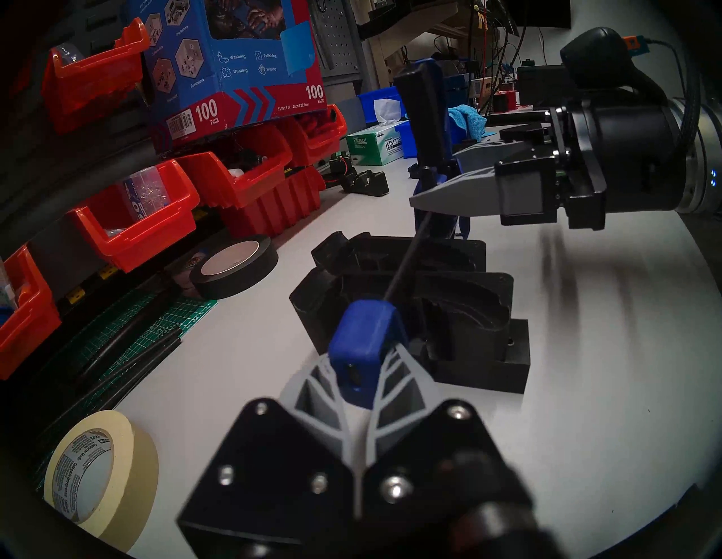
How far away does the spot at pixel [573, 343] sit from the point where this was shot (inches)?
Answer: 5.9 in
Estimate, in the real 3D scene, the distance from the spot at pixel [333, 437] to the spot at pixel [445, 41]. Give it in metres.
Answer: 2.332 m
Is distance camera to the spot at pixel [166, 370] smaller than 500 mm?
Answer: yes
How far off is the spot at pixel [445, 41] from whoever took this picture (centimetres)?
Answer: 159.4 cm
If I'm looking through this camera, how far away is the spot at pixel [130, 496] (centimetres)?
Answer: 11.4 cm
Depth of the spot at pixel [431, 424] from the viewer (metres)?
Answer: 0.069 m
